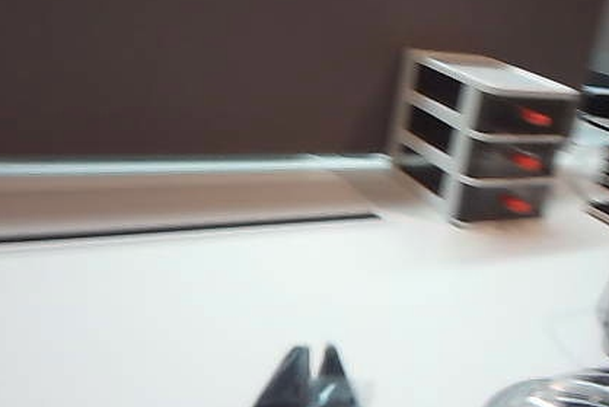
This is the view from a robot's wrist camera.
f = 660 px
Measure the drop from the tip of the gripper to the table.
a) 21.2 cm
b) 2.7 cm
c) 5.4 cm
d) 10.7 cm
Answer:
a)
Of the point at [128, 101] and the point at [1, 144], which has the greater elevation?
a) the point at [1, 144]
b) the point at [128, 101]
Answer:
b)
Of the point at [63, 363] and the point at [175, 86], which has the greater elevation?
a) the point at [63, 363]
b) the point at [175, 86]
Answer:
b)
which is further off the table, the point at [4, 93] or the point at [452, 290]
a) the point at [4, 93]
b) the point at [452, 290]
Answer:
a)
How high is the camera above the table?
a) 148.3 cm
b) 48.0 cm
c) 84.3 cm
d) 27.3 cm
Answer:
d)
